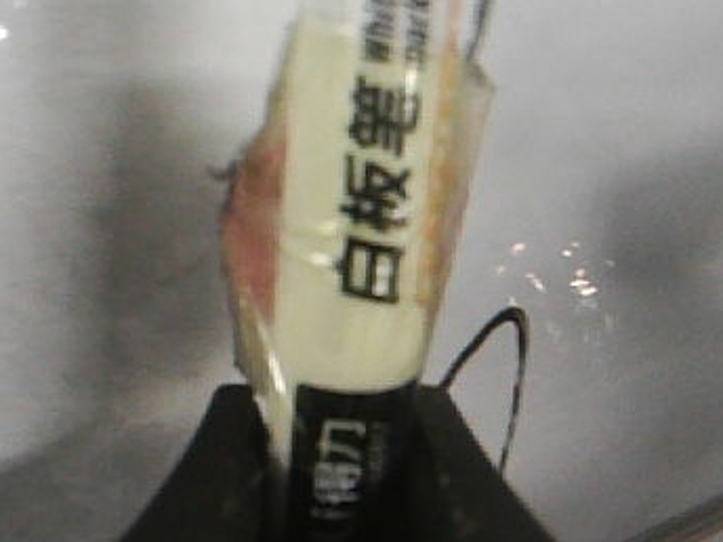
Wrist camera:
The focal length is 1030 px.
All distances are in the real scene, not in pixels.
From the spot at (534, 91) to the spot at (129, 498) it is 8.7 centimetres.
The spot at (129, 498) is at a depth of 14.6 centimetres.
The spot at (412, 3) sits 8.6 centimetres from the camera.
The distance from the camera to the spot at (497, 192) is 16.9 centimetres.
